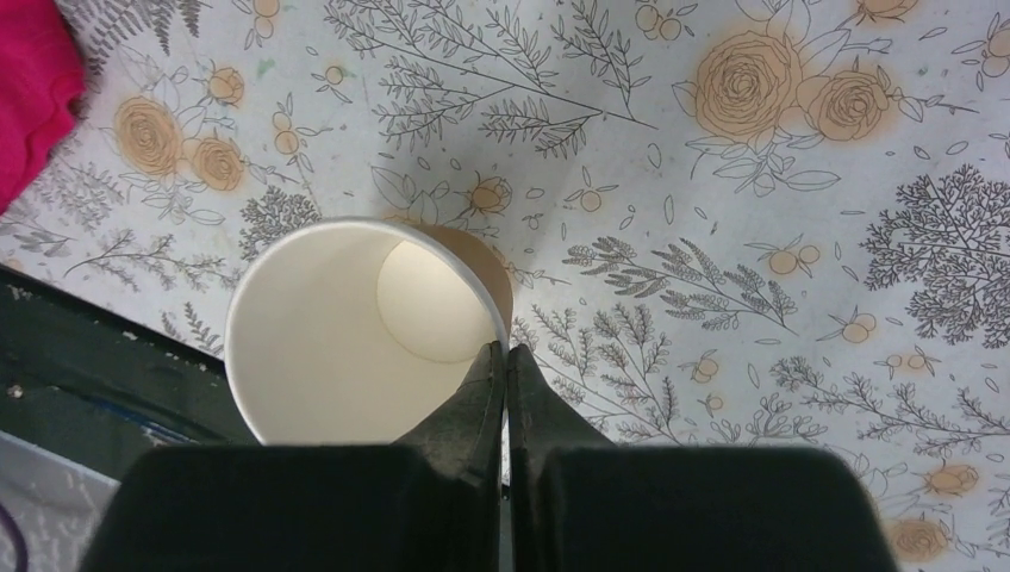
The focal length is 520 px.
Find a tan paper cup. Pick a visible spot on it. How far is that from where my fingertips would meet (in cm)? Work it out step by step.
Where the fingertips would meet: at (507, 355), depth ~ 14.9 cm
Tan paper cup: at (369, 309), depth ~ 21.0 cm
Ahead = object depth - fingertip depth = 21.0 - 14.9 = 6.1 cm
Right of the fingertips ~ -5.6 cm
Down from the fingertips ~ -1.1 cm
Total distance = sqrt(ahead**2 + right**2 + down**2) = sqrt(6.1**2 + (-5.6)**2 + (-1.1)**2) = 8.4 cm
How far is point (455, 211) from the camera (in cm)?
24.8
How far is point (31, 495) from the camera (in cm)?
37.8
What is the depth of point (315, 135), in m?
0.249
